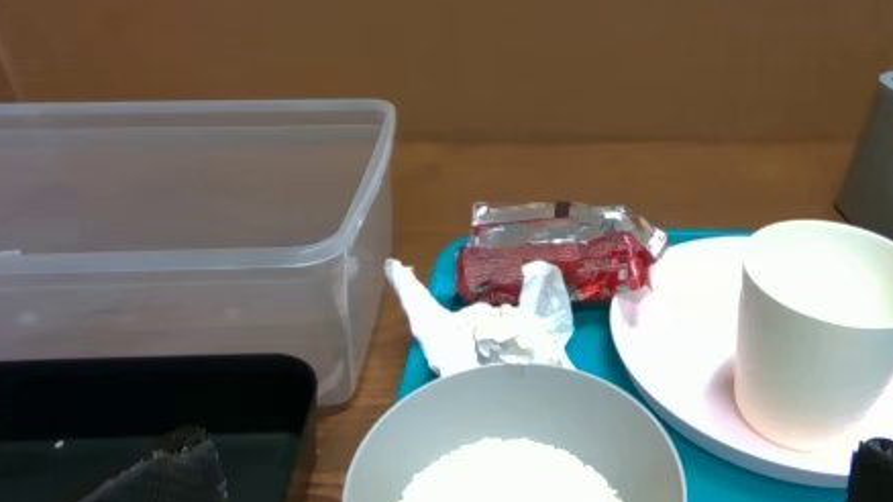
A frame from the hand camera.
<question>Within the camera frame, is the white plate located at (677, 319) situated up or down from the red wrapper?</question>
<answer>down</answer>
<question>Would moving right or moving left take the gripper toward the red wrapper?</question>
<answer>right</answer>
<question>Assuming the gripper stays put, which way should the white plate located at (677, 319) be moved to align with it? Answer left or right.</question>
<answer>left</answer>
